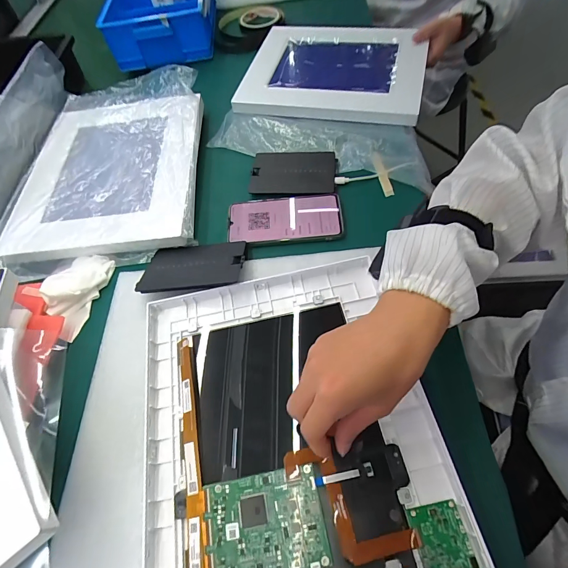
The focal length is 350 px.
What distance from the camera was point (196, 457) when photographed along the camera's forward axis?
310mm

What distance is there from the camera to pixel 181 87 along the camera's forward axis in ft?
1.862

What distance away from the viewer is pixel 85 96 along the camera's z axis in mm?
606

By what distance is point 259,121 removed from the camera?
572mm

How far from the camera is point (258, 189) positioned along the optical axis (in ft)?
1.620

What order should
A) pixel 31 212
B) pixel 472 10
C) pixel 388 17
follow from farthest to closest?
pixel 388 17, pixel 472 10, pixel 31 212

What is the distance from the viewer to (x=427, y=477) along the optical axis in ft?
0.958

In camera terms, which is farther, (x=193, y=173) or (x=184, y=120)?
(x=184, y=120)

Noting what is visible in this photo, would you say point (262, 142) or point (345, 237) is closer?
point (345, 237)

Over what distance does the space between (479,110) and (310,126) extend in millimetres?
1480

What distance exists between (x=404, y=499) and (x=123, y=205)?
17.89 inches

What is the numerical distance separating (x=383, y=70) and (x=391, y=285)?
47.0 centimetres

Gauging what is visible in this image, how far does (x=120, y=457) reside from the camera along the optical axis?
0.328 m

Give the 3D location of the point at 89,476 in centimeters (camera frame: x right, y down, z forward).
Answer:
(-17.8, 17.6, 32.0)

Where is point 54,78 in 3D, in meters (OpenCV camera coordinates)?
(-0.371, -0.333, 0.567)

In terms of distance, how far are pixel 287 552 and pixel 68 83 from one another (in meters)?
0.867

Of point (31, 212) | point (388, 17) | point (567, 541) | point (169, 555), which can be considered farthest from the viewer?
point (388, 17)

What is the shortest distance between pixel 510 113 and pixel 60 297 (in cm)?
202.5

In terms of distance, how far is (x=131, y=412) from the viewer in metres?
0.349

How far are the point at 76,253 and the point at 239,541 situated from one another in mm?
377

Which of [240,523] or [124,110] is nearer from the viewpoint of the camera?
[240,523]

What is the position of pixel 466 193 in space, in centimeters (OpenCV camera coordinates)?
(15.4, -7.6, 29.5)

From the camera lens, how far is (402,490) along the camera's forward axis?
0.287 m
